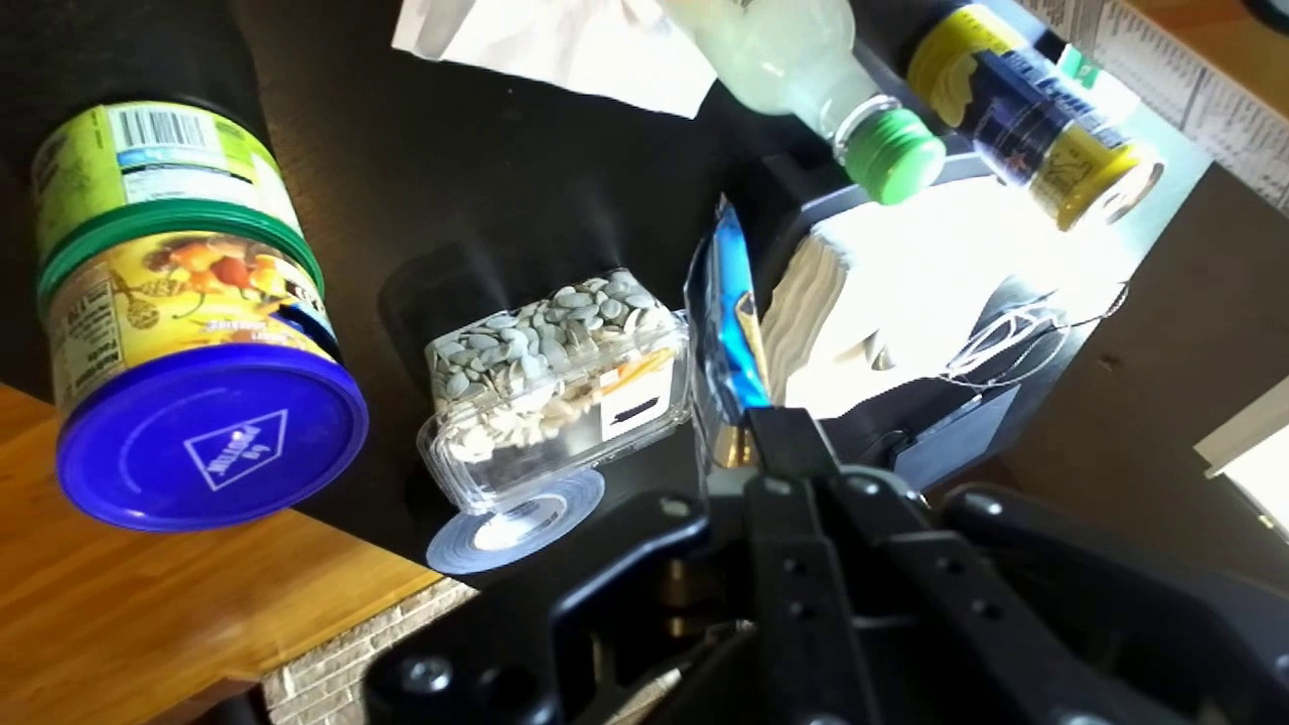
What's the biggest dimension of the stacked tubs? No need to be exact. Write numbers in words.
=> Fifteen centimetres.
